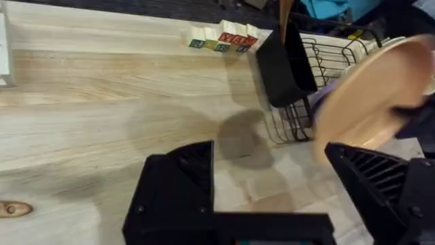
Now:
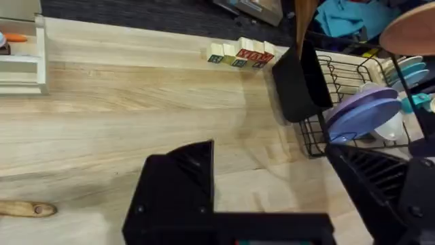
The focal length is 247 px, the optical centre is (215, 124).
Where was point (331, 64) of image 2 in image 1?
[316, 47]
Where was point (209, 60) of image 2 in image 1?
[190, 45]
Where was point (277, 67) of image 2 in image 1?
[261, 50]
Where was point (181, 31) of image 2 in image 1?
[164, 16]
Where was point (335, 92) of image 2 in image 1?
[320, 75]
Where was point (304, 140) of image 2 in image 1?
[289, 125]
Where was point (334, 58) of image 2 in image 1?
[319, 40]
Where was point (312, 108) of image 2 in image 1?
[297, 93]
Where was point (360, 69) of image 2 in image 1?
[345, 51]
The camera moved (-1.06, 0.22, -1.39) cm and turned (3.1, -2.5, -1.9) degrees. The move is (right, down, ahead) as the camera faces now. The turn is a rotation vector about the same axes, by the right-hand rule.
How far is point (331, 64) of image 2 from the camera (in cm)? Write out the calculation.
Same point in image 1: (316, 47)
Lens distortion: small
With the camera's turn undone = (316, 47) rotated by (-3.1, 2.5, 1.9) degrees = (329, 64)
Shift in x = 329 − 331 = -2 px, too small to triangulate
Depth ≈ 75.7 cm
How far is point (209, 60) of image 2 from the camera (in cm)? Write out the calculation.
Same point in image 1: (190, 45)
Lens distortion: small
With the camera's turn undone = (190, 45) rotated by (-3.1, 2.5, 1.9) degrees = (204, 59)
Shift in x = 204 − 209 = -5 px, too small to triangulate
Depth ≈ 55.5 cm
